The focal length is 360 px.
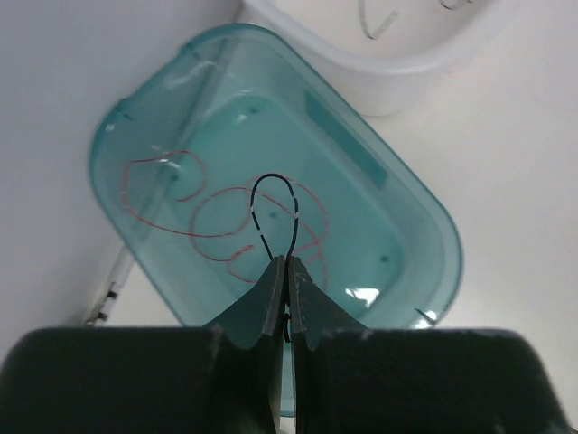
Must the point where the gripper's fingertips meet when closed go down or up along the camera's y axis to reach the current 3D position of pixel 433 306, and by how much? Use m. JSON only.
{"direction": "down", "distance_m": 0.052}

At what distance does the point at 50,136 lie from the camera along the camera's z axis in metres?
0.350

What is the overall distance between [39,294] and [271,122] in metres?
0.345

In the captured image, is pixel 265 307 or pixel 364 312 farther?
pixel 364 312

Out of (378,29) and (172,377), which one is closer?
(172,377)

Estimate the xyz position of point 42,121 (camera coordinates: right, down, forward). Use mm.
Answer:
(-225, -98, 337)

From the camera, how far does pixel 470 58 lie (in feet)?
1.311

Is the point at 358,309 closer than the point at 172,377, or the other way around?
the point at 172,377

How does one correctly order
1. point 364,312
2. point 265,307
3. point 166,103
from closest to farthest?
point 265,307
point 364,312
point 166,103

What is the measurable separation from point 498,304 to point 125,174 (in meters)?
0.433

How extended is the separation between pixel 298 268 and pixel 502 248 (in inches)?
13.18

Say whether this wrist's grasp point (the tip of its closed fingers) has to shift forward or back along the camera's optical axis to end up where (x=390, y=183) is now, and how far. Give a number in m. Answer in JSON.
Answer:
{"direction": "forward", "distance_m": 0.188}

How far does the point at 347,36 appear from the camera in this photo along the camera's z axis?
1.408ft

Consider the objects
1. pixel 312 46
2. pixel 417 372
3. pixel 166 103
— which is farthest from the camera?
pixel 166 103

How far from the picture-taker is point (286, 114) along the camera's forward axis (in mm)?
429

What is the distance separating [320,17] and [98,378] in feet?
1.630

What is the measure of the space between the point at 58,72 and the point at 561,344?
1.828 ft

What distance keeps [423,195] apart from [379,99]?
4.26 inches

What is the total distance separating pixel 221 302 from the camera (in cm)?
40.8

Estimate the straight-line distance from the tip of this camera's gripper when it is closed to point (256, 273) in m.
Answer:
0.266

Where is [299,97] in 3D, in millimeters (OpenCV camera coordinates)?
(21, -140, 387)

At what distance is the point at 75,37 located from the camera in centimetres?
33.1

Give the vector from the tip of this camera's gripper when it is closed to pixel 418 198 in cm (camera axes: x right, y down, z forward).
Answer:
(12.5, -4.1, 16.2)

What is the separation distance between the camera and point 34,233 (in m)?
0.381

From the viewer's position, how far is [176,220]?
1.433ft

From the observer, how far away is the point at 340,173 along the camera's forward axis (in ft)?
1.341

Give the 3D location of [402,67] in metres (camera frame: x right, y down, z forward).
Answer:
(0.094, -0.120, 0.265)
